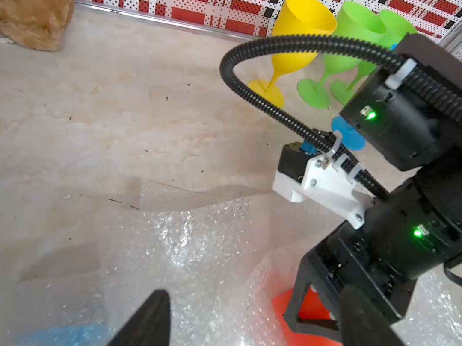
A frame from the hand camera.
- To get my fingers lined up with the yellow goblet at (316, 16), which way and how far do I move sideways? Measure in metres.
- Right 0.10 metres
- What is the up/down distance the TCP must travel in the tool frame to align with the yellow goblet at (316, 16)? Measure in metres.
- Up 0.05 metres
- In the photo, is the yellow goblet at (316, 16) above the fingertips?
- Yes
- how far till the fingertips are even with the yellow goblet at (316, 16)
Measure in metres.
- ~0.41 metres
